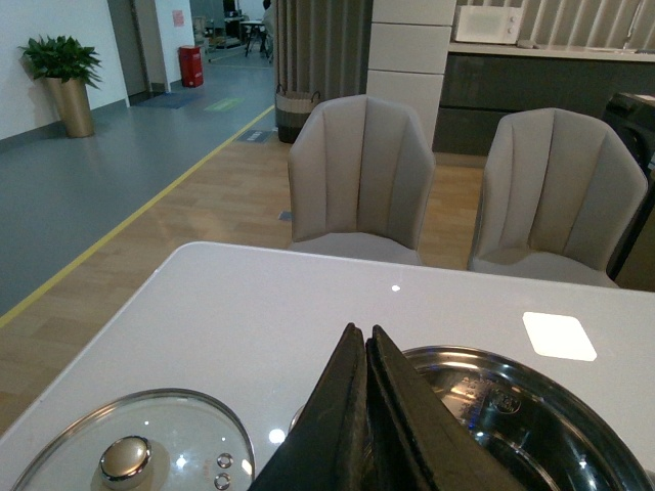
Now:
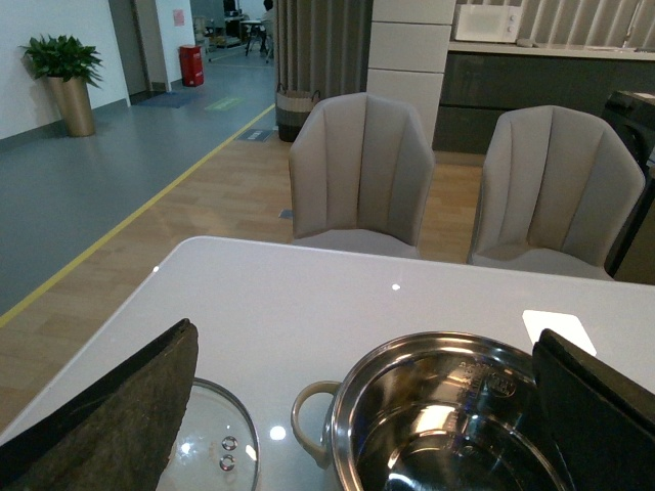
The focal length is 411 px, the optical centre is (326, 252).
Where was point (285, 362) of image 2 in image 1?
[282, 373]
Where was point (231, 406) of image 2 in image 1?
[226, 419]
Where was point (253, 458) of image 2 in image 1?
[249, 474]
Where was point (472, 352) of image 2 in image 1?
[476, 367]
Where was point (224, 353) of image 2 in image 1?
[221, 363]
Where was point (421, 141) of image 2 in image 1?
[421, 144]
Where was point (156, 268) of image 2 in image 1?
[152, 275]
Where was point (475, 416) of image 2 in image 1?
[480, 433]
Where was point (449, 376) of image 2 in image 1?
[452, 391]
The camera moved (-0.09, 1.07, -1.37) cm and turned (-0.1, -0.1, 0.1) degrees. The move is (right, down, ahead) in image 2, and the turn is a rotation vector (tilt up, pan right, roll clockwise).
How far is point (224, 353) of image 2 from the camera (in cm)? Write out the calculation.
In image 1: (221, 363)
Lens distortion: small
With the camera's turn undone = (221, 363) rotated by (0.1, 0.1, -0.1) degrees = (222, 362)
Shift in y = 362 − 353 = 9 px, too small to triangulate
Depth by eye ≈ 59.4 cm
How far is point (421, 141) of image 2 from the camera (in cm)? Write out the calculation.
In image 1: (421, 144)
Lens distortion: small
With the camera's turn undone = (421, 144) rotated by (0.1, 0.1, -0.1) degrees = (422, 143)
Shift in y = 143 − 141 = 2 px, too small to triangulate
Depth by eye ≈ 128.7 cm
